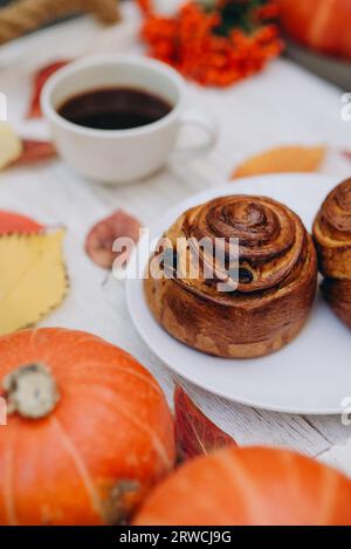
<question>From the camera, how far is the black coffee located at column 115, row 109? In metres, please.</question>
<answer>0.68 m</answer>
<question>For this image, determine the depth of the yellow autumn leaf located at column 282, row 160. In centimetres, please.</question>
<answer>67 cm</answer>
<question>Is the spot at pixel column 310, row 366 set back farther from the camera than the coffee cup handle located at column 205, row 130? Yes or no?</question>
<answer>no</answer>
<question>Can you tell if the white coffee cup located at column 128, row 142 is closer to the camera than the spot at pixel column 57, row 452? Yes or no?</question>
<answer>no</answer>
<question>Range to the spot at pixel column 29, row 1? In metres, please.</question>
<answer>0.72 m</answer>
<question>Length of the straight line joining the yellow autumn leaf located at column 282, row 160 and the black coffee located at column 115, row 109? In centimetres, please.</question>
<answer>12 cm</answer>
